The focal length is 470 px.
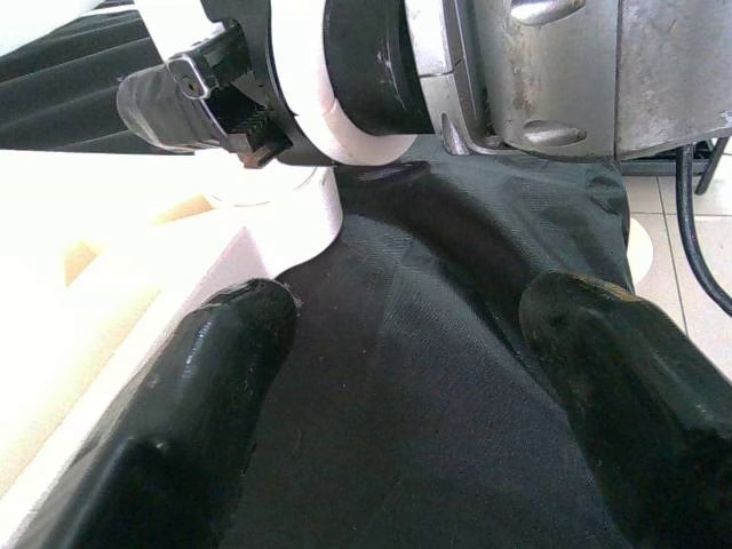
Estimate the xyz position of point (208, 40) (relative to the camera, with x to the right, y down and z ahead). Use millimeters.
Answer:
(-35, -50, 99)

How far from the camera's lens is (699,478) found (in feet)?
0.18

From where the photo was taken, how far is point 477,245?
0.658ft

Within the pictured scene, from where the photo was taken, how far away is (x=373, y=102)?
103 mm

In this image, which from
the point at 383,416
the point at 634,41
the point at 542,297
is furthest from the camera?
the point at 383,416

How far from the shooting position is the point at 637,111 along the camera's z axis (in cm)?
7.5

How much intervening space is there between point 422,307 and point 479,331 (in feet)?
0.08

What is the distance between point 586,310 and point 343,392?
0.363ft

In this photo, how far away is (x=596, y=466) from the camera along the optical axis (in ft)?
0.25

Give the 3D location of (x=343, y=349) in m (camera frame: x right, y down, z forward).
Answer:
(-0.011, 0.030, 0.183)

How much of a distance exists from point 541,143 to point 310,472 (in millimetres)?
124

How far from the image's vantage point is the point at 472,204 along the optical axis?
0.21 m

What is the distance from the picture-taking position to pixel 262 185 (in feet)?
0.58

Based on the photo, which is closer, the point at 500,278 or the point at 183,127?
the point at 183,127

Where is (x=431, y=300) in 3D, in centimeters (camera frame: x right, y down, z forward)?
(2.5, 1.1, 19.0)

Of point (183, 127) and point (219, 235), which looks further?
point (219, 235)

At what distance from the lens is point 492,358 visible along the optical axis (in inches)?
6.51

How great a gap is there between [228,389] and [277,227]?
5.14 inches

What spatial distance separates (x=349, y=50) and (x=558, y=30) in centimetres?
4.2

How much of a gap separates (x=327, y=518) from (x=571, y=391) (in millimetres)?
95

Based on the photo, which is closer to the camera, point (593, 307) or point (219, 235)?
point (593, 307)

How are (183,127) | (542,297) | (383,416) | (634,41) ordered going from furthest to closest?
(383,416) > (183,127) > (542,297) > (634,41)

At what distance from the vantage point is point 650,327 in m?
0.07
